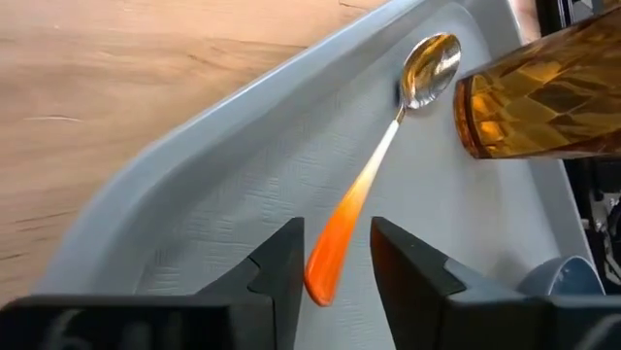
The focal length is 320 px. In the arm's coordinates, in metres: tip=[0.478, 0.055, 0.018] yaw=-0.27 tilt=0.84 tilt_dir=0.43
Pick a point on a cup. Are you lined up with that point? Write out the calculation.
Cup: at (543, 97)
Going straight down, the gripper lands at: (295, 231)
Gap right in the image ≈ 0.126 m
Gap up in the image ≈ 0.071 m
Image right, in the arm's axes = (cos(yaw), sin(yaw)) = (cos(-0.27), sin(-0.27)) = (0.964, -0.267)
Image up, in the arm's axes = (-sin(yaw), cos(yaw)) = (0.267, 0.964)
Move = gap right * image right + gap up * image up = 0.126 * (0.964, -0.267) + 0.071 * (0.267, 0.964) = (0.140, 0.035) m
Target = tip + move = (0.478, 0.055) + (0.140, 0.035) = (0.618, 0.090) m
Distance to move = sqrt(0.140^2 + 0.035^2) = 0.144 m
Lined up (within 0.02 m)? 0.144 >= 0.02, so no
